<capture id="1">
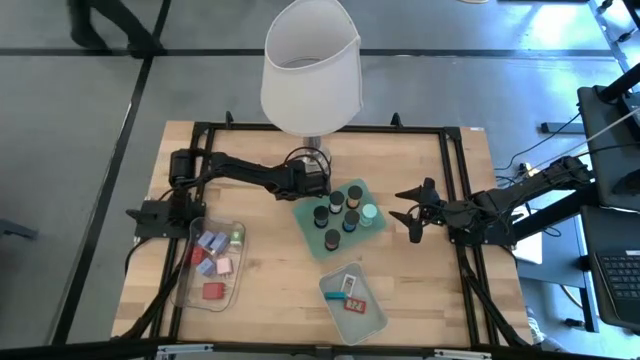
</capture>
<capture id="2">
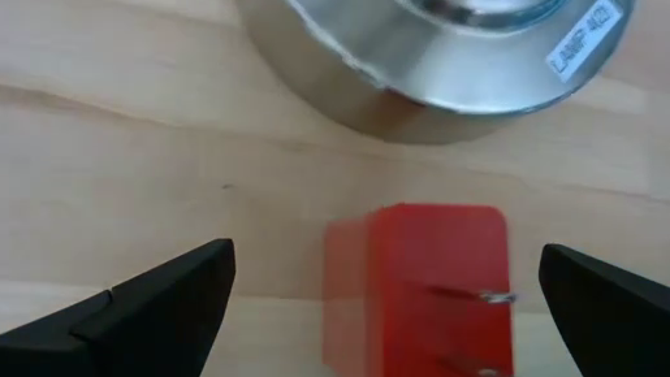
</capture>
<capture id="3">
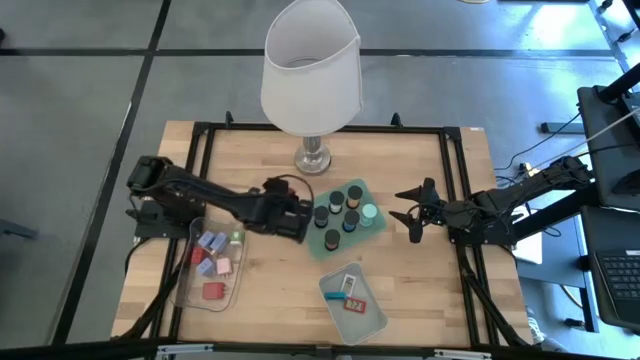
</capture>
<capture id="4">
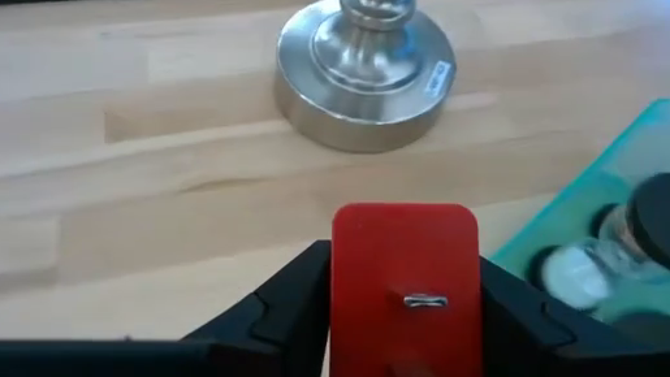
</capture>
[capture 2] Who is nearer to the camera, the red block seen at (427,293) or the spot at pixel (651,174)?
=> The red block seen at (427,293).
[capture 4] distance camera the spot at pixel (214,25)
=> Roughly 341 mm.
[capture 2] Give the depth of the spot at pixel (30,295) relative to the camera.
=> Roughly 112 mm.
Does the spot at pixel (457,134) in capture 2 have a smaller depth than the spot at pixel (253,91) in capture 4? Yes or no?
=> Yes.
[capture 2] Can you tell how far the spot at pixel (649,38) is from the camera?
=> Roughly 175 mm.
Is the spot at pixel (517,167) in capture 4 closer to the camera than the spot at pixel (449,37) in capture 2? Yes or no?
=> No.
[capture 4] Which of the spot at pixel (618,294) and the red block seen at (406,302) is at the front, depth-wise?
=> The red block seen at (406,302).
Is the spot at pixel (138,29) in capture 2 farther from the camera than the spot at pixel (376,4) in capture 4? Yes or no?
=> No.
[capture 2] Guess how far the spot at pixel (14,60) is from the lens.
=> Roughly 119 mm.
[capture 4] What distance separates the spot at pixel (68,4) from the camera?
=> Roughly 338 mm.
